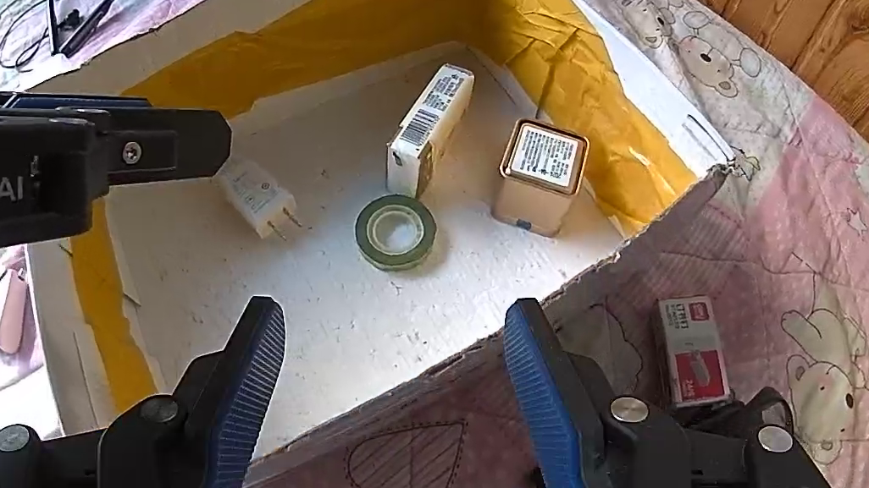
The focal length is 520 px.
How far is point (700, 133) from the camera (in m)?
0.216
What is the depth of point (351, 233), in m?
0.323
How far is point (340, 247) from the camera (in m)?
0.317
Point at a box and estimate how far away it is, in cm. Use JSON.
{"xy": [687, 327], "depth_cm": 26.4}
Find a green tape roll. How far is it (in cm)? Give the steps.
Pixel: (395, 228)
Edge pixels: (355, 233), (435, 233)
Size in the image = 435 - 355 = 80 px
Real size ~ 4.8 cm
Depth = focal length * real size / size in the image = 520 * 4.8 / 80 = 31.2 cm
